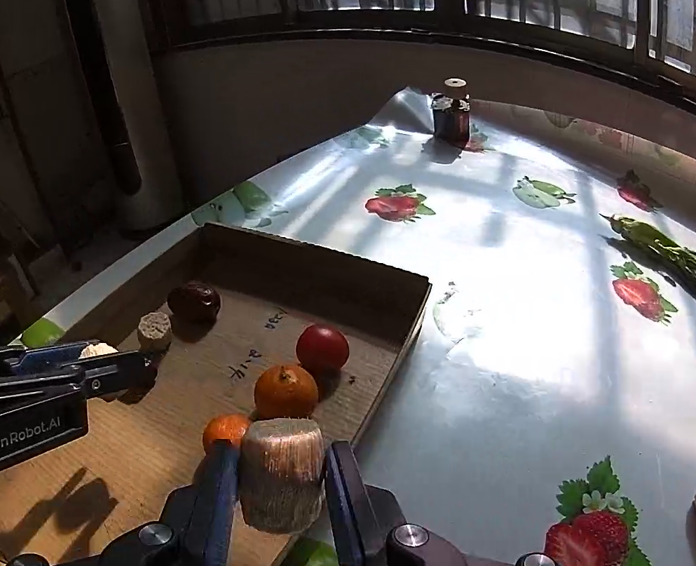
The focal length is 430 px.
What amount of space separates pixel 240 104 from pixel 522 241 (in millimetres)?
1564

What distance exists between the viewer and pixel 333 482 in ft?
0.324

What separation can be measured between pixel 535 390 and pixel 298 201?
0.313 metres

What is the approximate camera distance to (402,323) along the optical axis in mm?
300

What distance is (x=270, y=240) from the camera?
1.084 ft

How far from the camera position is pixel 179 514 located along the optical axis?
3.02 inches

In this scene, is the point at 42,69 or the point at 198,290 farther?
the point at 42,69

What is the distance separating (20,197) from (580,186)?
79.83 inches

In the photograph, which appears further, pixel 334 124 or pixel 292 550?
pixel 334 124

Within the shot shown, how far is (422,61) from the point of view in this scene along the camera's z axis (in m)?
1.214

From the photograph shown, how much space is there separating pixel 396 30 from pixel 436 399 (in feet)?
4.301

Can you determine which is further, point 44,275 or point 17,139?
point 44,275

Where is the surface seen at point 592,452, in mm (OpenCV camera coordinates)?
(153, 94, 216)

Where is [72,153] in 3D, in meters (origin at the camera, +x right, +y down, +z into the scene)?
(-1.220, -0.641, 1.620)

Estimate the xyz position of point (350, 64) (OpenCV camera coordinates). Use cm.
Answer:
(3.3, -74.8, 133.9)

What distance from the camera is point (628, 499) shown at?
189 millimetres

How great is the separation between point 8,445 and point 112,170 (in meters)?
1.994

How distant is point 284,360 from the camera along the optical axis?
27.5 cm

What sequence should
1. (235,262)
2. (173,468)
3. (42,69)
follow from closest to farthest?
(173,468) → (235,262) → (42,69)

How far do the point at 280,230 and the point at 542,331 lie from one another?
0.847 ft

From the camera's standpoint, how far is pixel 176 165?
6.758 ft

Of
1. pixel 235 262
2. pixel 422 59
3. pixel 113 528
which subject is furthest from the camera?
pixel 422 59

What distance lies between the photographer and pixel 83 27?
1.293 m
